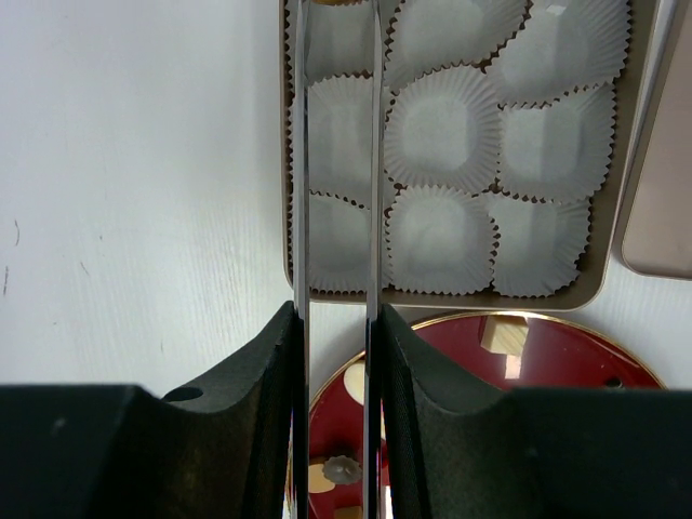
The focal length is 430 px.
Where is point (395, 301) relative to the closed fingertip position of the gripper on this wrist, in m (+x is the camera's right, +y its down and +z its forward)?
(0.033, 0.006, 0.110)

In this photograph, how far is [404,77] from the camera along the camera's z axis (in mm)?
242

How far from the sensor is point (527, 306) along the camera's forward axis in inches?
10.02

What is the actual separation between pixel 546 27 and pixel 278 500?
0.843 ft

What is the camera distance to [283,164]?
0.249m

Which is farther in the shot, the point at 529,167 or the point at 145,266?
the point at 145,266

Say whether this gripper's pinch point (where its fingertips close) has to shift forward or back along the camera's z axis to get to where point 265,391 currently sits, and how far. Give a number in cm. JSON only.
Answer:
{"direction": "back", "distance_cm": 7.4}

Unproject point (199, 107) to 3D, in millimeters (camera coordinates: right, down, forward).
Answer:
(-97, -101, 277)

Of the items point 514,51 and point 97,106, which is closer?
point 514,51

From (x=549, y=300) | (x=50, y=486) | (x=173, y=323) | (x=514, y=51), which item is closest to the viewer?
(x=50, y=486)

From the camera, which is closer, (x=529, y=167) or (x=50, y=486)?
(x=50, y=486)

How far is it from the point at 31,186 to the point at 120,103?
0.299 feet

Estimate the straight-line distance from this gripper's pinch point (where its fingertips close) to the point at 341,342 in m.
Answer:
0.174

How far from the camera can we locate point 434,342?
0.311 meters

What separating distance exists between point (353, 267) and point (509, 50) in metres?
0.161

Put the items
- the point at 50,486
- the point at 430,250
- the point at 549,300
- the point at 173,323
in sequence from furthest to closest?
1. the point at 173,323
2. the point at 430,250
3. the point at 549,300
4. the point at 50,486

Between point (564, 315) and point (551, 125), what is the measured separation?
131 millimetres

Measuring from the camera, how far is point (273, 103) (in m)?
0.273

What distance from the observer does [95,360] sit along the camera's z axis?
333 millimetres

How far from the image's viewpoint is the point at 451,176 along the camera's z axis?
0.888ft

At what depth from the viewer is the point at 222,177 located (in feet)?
0.946

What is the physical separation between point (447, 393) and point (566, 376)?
287mm

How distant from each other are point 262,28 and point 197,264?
6.43 inches

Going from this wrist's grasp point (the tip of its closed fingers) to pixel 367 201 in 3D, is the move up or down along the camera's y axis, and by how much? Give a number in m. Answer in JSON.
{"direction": "up", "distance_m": 0.056}

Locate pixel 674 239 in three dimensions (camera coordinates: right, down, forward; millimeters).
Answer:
(220, -15, 282)

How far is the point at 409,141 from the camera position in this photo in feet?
0.887

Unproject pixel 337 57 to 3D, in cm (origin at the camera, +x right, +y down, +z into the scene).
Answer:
(-0.5, -11.8, 24.5)
